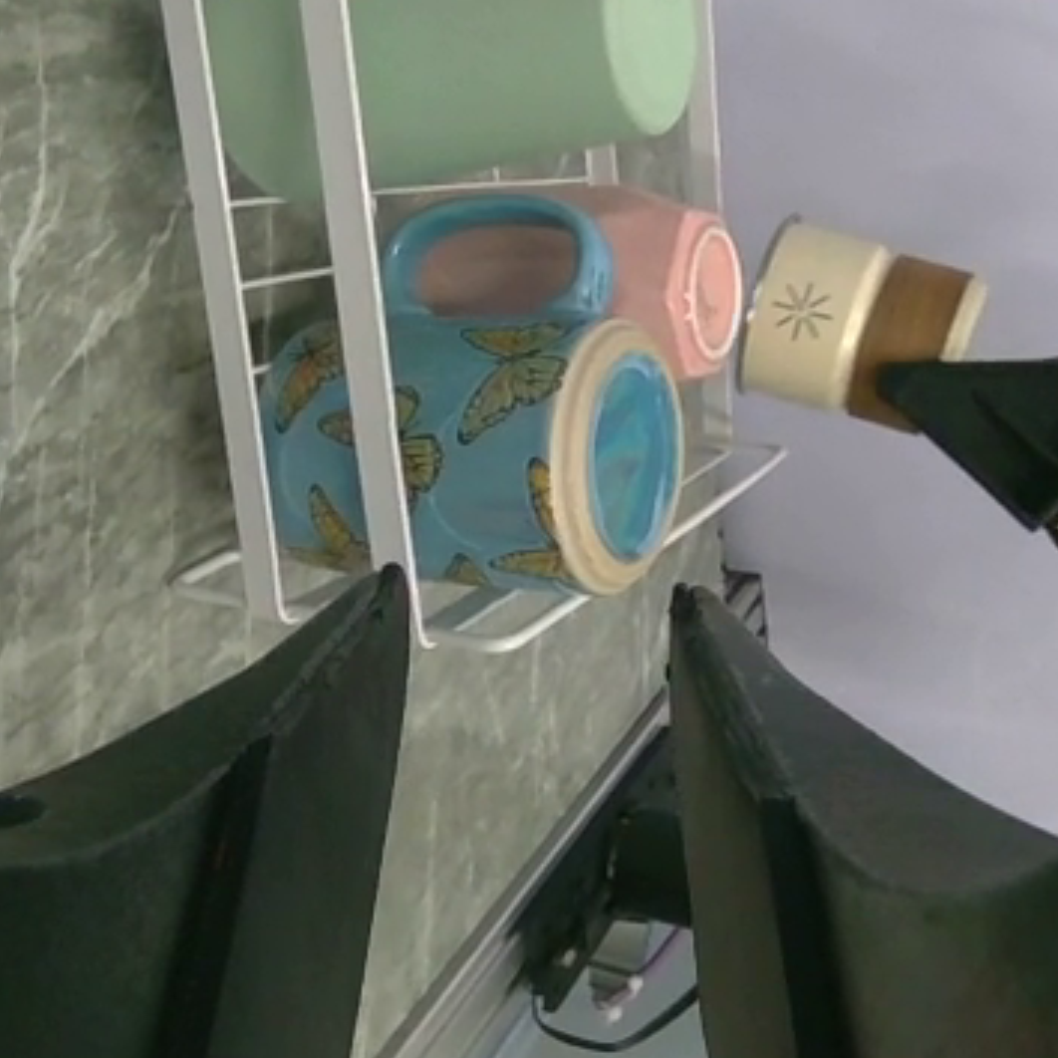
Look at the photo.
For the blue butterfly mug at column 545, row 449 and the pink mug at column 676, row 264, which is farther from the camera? The pink mug
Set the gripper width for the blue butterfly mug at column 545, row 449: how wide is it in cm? 8.7 centimeters
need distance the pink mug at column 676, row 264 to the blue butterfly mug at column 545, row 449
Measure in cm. 10.1 centimeters
